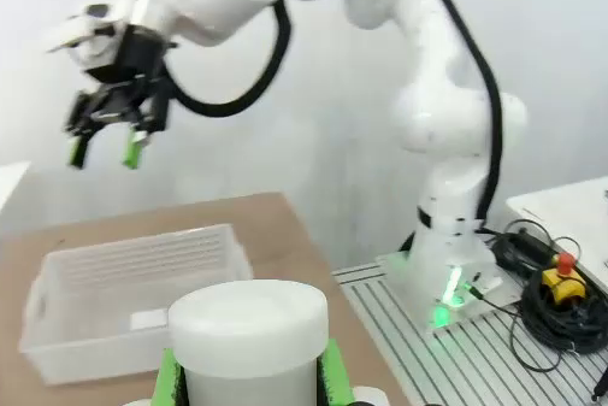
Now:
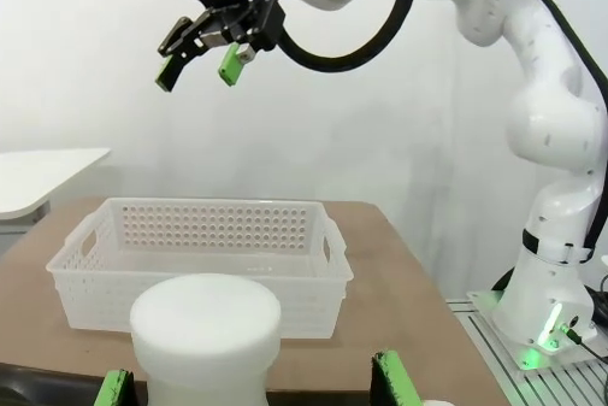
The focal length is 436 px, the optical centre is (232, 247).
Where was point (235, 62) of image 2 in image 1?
[135, 148]
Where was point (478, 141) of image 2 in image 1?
[380, 91]
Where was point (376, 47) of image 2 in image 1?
[259, 88]
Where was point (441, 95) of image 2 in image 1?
[339, 54]
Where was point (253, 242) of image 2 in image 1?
[177, 266]
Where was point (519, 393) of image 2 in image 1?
[429, 351]
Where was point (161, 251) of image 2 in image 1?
[103, 287]
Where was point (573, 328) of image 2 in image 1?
[476, 283]
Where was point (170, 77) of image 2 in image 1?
[80, 159]
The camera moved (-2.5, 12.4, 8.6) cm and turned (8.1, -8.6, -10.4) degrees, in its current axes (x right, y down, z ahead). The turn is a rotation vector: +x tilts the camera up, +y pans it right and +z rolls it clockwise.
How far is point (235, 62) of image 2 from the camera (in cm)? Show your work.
Match in image 1: (135, 148)
Lens distortion: too large to triangulate
Depth by eye ≈ 38.8 cm
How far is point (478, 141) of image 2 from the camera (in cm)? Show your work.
Match in image 1: (380, 91)
Lens distortion: too large to triangulate
Depth by eye ≈ 123.3 cm
